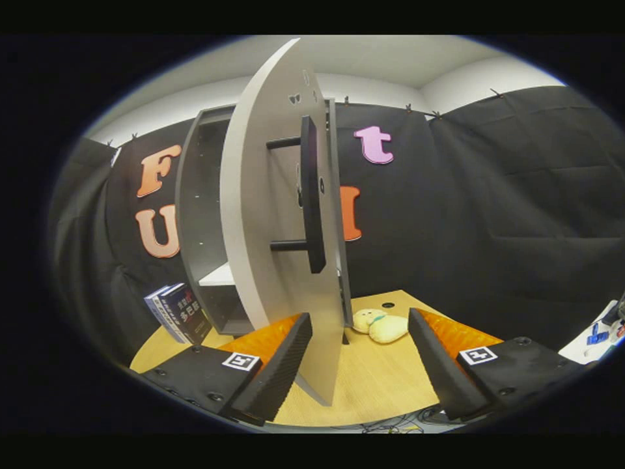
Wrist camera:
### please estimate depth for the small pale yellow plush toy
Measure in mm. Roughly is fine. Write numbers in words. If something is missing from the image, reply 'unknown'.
Five hundred thirty-two millimetres.

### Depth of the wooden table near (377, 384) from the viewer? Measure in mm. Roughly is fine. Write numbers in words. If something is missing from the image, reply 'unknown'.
Three hundred forty-seven millimetres.

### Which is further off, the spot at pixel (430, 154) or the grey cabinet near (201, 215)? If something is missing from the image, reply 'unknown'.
The spot at pixel (430, 154).

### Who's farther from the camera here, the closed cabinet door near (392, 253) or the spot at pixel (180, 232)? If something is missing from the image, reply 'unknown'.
unknown

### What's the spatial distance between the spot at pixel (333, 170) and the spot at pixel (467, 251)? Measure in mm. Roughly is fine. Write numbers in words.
Eight hundred eighty-one millimetres.

